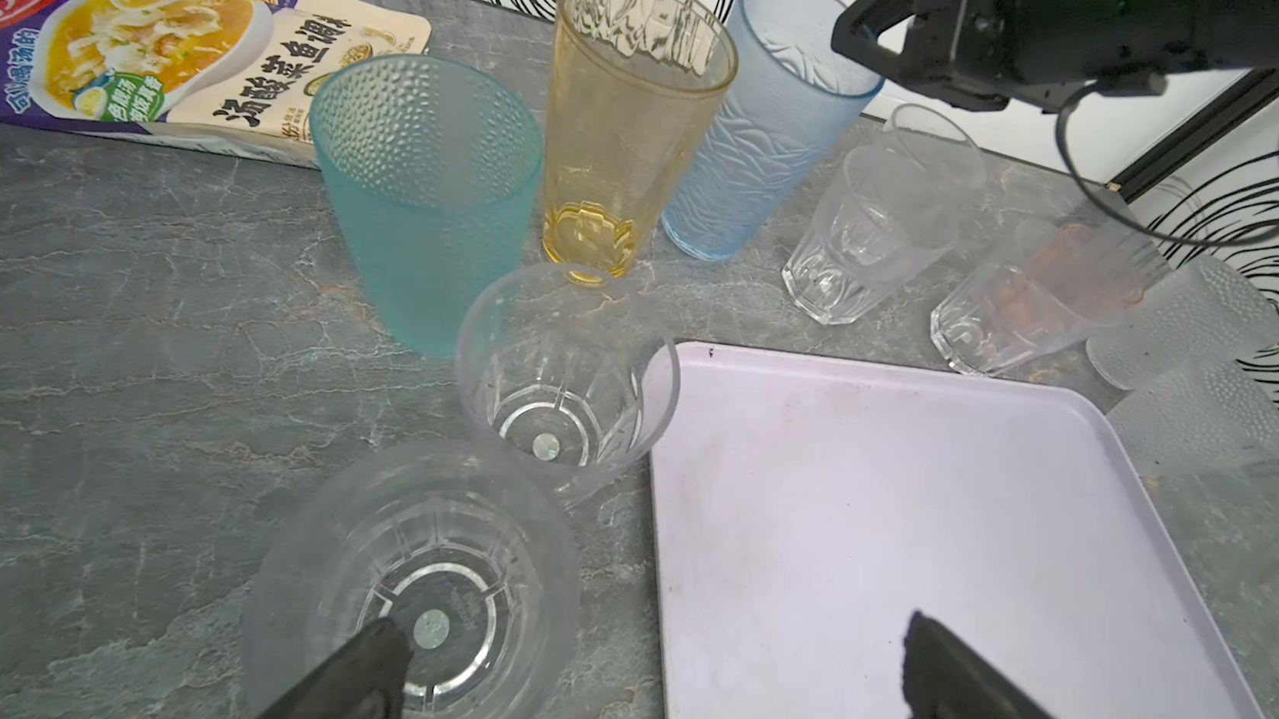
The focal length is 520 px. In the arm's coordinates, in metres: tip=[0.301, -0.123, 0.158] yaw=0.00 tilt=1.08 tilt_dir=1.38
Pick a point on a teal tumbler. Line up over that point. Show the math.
Teal tumbler: pixel (433, 256)
Where the gripper would land: (536, 671)
Offset right in the picture ≈ -0.067 m
Offset up in the picture ≈ 0.122 m
Picture right, in the arm's axes = (cos(yaw), sin(yaw)) = (cos(0.00), sin(0.00)) = (1.000, 0.000)
Picture up, in the arm's axes = (-sin(yaw), cos(yaw)) = (0.000, 1.000)
Move = offset right × picture right + offset up × picture up = -0.067 × (1.000, 0.000) + 0.122 × (0.000, 1.000) = (-0.067, 0.122) m
New position = tip + move = (0.301, -0.123) + (-0.067, 0.122) = (0.234, -0.001) m
Distance to move = √((-0.067)² + 0.122²) = 0.139 m
Lined up to begin with (within 0.02 m)? 0.139 ≥ 0.02, so no
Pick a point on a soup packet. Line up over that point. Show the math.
Soup packet: pixel (89, 28)
Where the gripper would land: (536, 671)
Offset right in the picture ≈ -0.274 m
Offset up in the picture ≈ 0.273 m
Picture right, in the arm's axes = (cos(yaw), sin(yaw)) = (cos(0.00), sin(0.00)) = (1.000, 0.000)
Picture up, in the arm's axes = (-sin(yaw), cos(yaw)) = (0.000, 1.000)
Move = offset right × picture right + offset up × picture up = -0.274 × (1.000, 0.000) + 0.273 × (0.000, 1.000) = (-0.274, 0.273) m
New position = tip + move = (0.301, -0.123) + (-0.274, 0.273) = (0.027, 0.150) m
Distance to move = √((-0.274)² + 0.273²) = 0.387 m
Lined up to begin with (within 0.02 m)? 0.387 ≥ 0.02, so no
